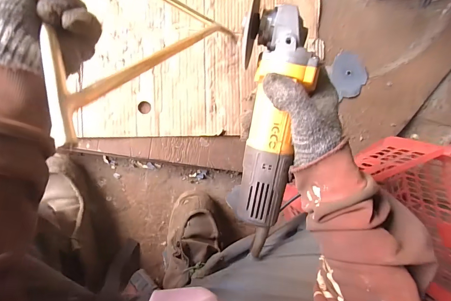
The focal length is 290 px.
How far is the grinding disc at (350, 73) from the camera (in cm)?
67.2
